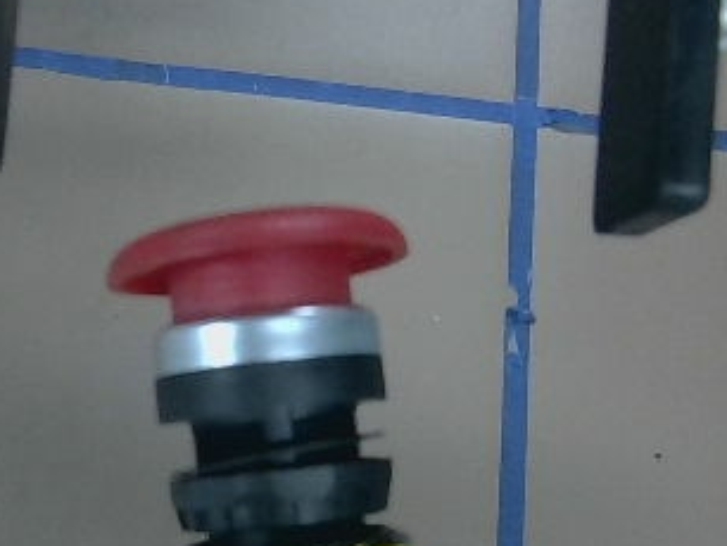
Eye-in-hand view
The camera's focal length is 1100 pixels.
What's the depth of point 222,24 in this frame (metres)?
0.493m

whether point 110,32 is farther from the viewer than point 671,51
Reply YES or NO.
YES

What is the distance between the camera and point 374,248 (metres)?
0.133m

